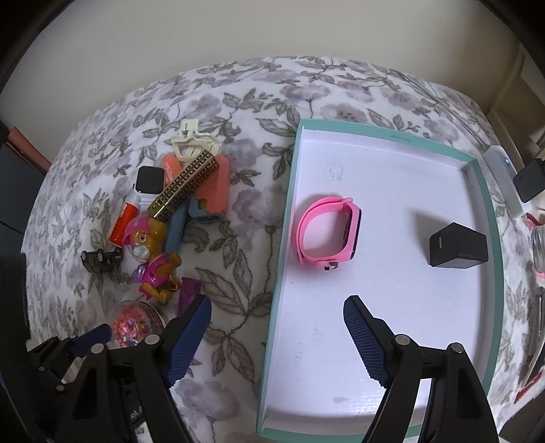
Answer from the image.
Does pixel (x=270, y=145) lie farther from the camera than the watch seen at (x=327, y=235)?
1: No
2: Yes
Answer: 2: Yes
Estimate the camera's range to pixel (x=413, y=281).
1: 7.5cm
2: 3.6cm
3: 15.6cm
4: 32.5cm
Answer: 3: 15.6cm
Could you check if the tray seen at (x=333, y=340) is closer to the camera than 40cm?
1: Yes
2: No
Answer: 1: Yes
